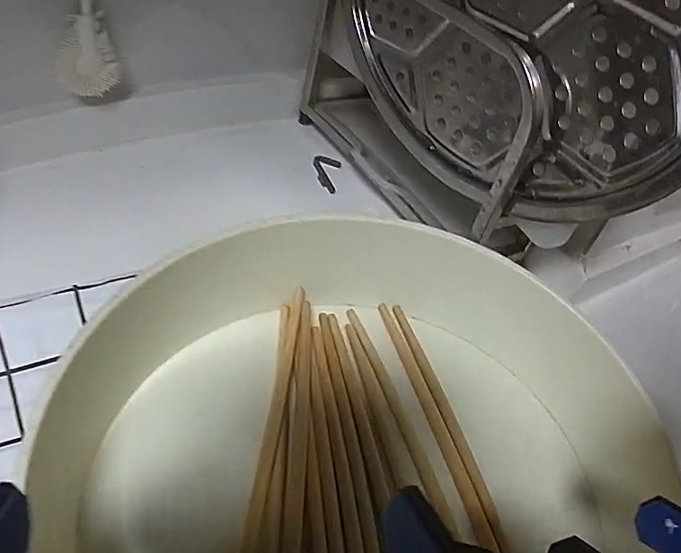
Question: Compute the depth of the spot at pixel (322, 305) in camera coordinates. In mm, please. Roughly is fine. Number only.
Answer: 303

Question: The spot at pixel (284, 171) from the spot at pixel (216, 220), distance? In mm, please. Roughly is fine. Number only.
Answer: 86

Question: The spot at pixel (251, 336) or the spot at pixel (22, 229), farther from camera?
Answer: spot at pixel (22, 229)

